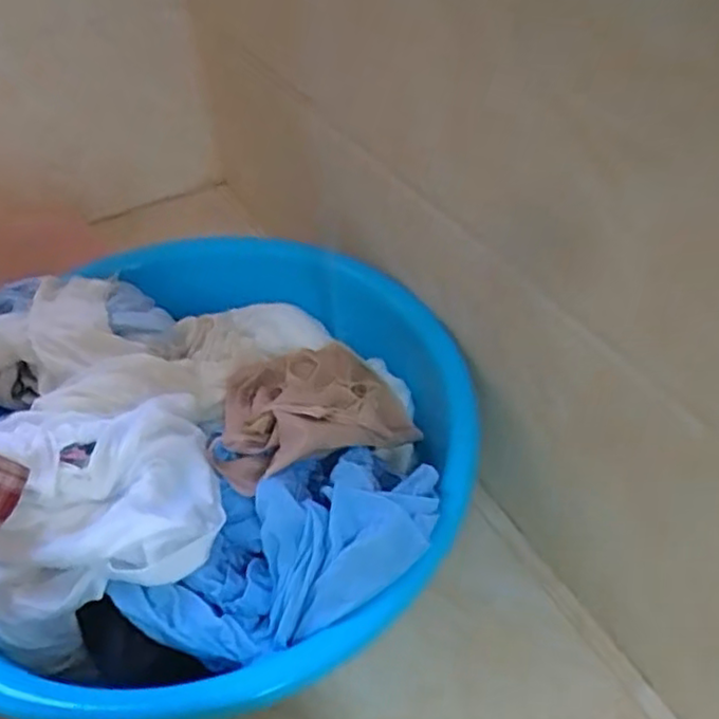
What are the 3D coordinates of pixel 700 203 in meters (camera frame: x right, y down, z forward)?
(0.247, -0.113, 0.512)

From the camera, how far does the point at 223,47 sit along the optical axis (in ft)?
2.990

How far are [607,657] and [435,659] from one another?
15.0 cm

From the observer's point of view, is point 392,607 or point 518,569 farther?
point 518,569

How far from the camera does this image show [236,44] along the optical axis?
2.891 ft

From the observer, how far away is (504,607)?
645 millimetres

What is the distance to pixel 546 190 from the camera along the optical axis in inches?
20.73

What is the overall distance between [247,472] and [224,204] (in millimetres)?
685

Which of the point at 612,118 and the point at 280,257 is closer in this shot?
the point at 612,118

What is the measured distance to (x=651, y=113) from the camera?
1.445ft

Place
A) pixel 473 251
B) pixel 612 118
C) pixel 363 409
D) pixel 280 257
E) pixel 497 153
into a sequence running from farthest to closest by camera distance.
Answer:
pixel 280 257
pixel 473 251
pixel 363 409
pixel 497 153
pixel 612 118

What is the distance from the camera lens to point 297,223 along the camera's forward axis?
1011 millimetres

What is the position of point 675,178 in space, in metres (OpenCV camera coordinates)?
(0.220, -0.127, 0.494)

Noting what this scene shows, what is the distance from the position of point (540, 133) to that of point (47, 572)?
17.96 inches

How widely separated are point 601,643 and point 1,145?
43.01 inches

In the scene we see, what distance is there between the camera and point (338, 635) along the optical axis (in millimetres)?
470

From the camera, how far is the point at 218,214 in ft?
3.792

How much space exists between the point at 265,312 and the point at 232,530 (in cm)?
22.4

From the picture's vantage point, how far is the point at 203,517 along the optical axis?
0.511 meters

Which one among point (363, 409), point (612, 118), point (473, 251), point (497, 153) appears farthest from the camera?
point (473, 251)

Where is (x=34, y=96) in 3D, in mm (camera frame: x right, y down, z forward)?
(-496, -401, 1079)

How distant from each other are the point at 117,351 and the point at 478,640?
1.311 ft

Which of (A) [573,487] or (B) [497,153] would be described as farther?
(A) [573,487]
